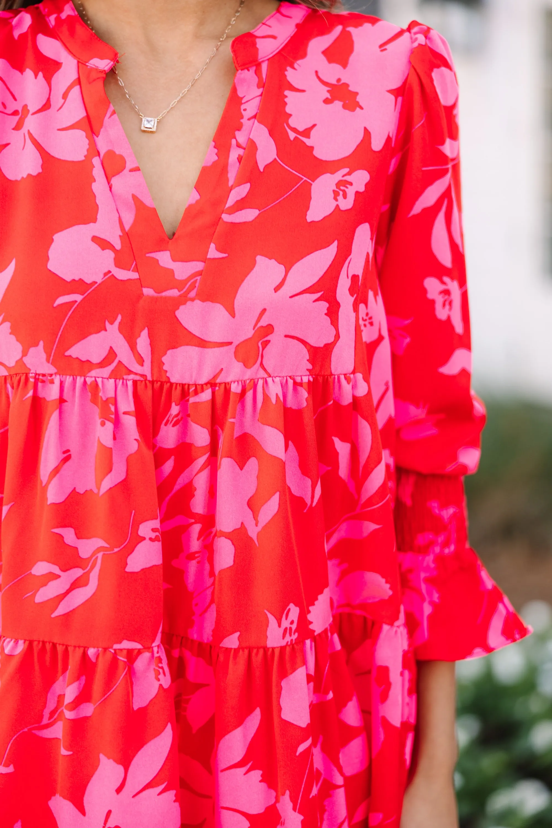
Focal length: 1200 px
The real-world distance between the long sleeve @ (435, 371) and the ruffled sleeve cuff @ (446, 575) is approximately 15.0 centimetres.
The long sleeve sits 87.1 centimetres from the camera.
End to end, the ruffled sleeve cuff spans about 14.2 centimetres.
A ruler laid along the long sleeve would read about 46.1 centimetres.
The ruffled sleeve cuff lies at roughly 88.1 centimetres from the camera.
